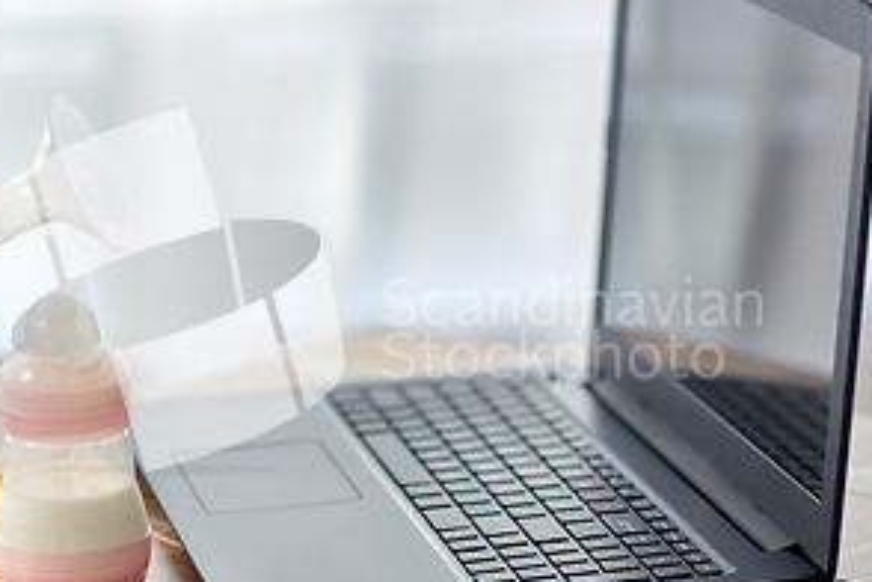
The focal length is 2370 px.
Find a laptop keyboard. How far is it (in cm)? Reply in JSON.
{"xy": [517, 485], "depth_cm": 106.8}
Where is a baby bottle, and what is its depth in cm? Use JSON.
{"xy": [66, 467], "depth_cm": 98.7}
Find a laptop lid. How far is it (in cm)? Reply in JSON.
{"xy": [737, 215], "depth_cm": 108.6}
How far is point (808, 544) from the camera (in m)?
0.984
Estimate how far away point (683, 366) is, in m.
1.125
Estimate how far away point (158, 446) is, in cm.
113.7
